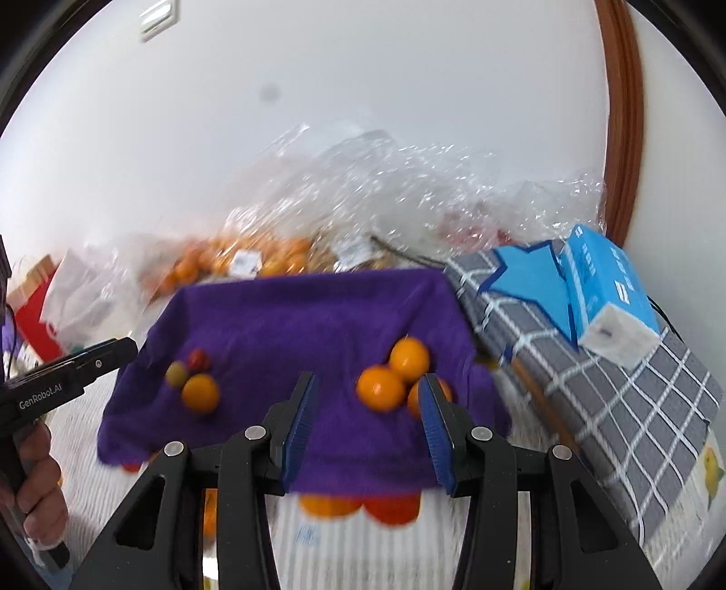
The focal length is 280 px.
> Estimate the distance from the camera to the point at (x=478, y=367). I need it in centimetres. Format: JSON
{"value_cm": 18.9}
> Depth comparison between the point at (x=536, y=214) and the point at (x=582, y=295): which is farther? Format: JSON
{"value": "point at (x=536, y=214)"}
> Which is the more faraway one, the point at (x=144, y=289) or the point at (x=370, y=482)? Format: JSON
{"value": "point at (x=144, y=289)"}
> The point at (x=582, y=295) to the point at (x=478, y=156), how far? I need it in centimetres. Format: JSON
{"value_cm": 26.3}
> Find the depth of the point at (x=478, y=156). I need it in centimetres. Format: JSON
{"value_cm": 35.3}
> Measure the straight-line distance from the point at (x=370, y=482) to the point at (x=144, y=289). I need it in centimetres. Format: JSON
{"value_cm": 39.7}
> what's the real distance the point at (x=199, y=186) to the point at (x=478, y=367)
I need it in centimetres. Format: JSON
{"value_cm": 49.4}
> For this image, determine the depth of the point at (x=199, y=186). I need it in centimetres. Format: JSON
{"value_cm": 38.9}
